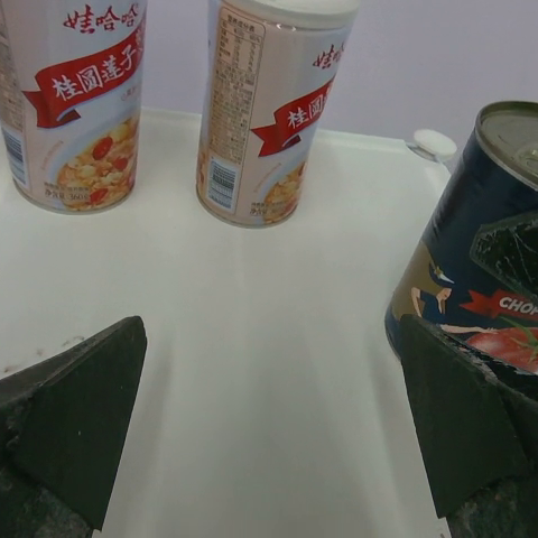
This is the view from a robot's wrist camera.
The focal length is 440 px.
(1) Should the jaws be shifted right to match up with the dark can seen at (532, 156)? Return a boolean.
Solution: true
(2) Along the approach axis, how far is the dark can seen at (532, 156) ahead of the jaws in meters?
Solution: roughly 0.041 m
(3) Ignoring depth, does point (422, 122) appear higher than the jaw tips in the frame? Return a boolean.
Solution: true
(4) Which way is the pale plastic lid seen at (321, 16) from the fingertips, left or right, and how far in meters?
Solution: right 0.021 m
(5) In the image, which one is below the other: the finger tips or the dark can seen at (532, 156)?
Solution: the finger tips
